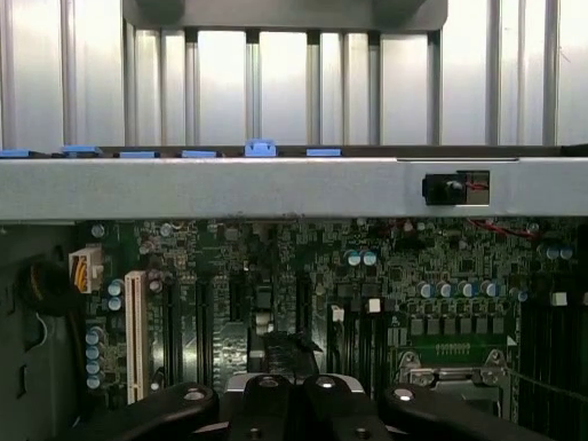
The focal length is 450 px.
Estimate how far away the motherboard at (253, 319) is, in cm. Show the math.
Physical span: about 27.3 cm
Opposite edges: (86, 319), (519, 319)
Span in pixels = 519 - 86 = 433 px
Depth = focal length * physical span / span in pixels = 450 * 27.3 / 433 = 28.4 cm
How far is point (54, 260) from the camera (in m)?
0.254
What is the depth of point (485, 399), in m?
0.284
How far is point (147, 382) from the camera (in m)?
0.275
